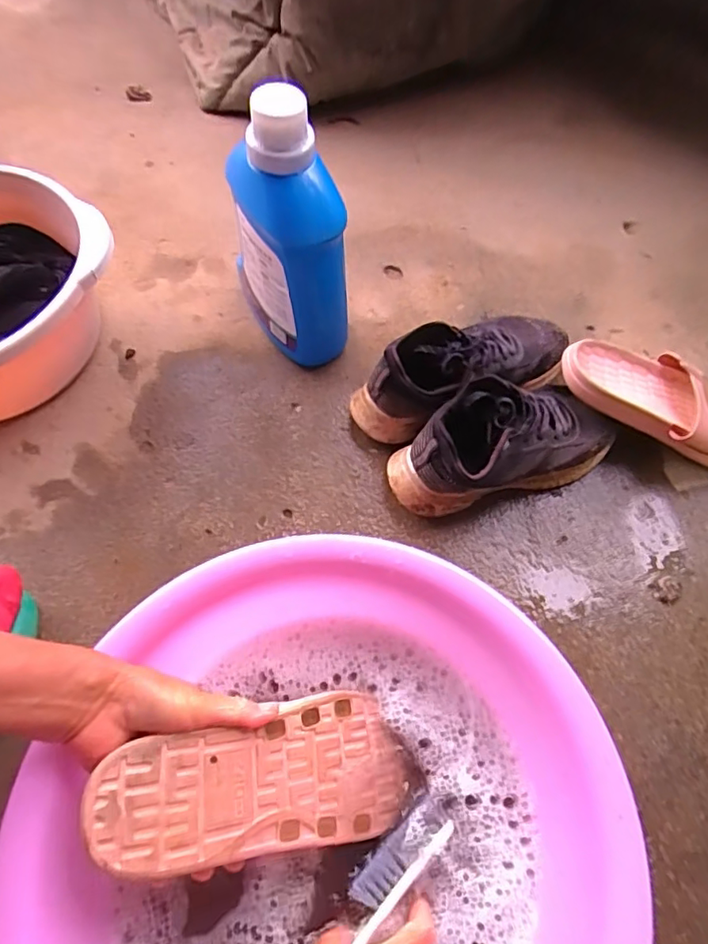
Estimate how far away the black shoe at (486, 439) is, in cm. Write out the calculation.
Opposite edges: (387, 479), (613, 423)
Physical size across the line of sight ≈ 23.6 cm
Size in the image = √((613 - 387)² + (479 - 423)²) = 233 px
Focal length ≈ 560 px
Distance = focal length · physical size / size in the image = 560 · 23.6 / 233 = 56.7 cm
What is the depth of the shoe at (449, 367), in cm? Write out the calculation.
Opposite edges: (351, 419), (550, 321)
Physical size across the line of sight ≈ 24.2 cm
Size in the image = √((550 - 351)² + (419 - 321)²) = 222 px
Distance = focal length · physical size / size in the image = 560 · 24.2 / 222 = 61.0 cm
